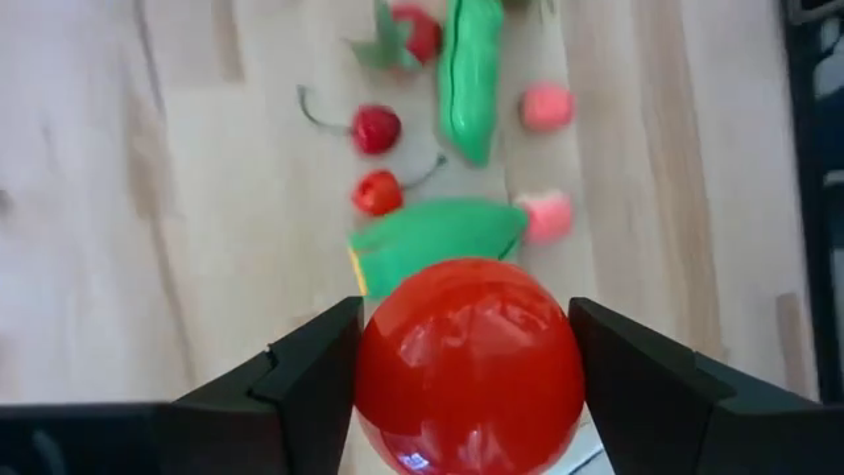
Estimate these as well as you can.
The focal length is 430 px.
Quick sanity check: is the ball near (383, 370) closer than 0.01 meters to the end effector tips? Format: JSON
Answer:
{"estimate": false}
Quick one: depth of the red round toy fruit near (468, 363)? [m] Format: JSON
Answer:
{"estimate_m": 0.082}
